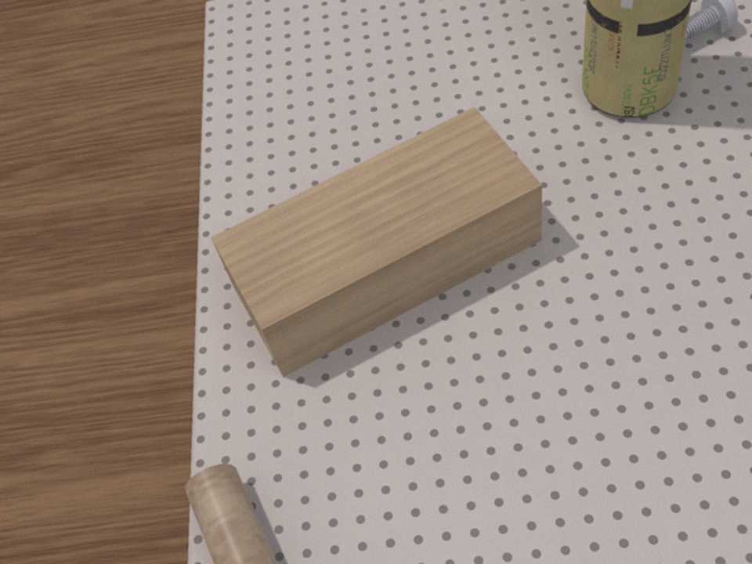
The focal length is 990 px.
Tell me: the block at (381, 238) or the bolt at (713, 17), which is nearer the camera?
block

Tell me: the point at (746, 220) or the point at (18, 486), which is nearer the camera?
point at (746, 220)

Tell me: the point at (675, 20) or the point at (576, 33), which is nearer the camera?
point at (675, 20)

How far from the camera would you say the point at (515, 215) is, in centimetres? Just the number.
49

Estimate depth: the point at (425, 186). I need it in centimetres. Just the number.
49

